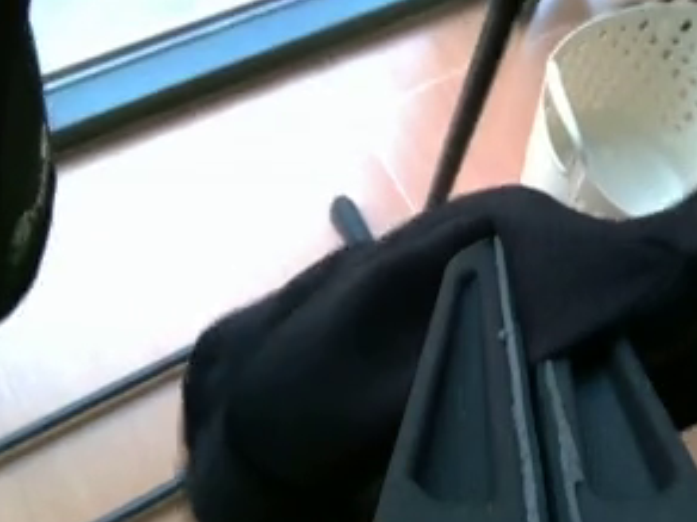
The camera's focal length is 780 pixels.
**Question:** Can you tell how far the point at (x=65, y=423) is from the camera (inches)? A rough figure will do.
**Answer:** 44 inches.

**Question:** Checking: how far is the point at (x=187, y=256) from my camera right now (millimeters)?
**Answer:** 1234 millimeters.

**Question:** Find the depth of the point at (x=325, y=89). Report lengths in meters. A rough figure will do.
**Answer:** 1.37 meters.

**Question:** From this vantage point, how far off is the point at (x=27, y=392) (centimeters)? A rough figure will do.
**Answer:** 114 centimeters.

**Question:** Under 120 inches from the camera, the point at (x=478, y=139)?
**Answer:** Yes.

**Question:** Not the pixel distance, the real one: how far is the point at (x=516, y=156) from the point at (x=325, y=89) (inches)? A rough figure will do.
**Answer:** 14 inches.

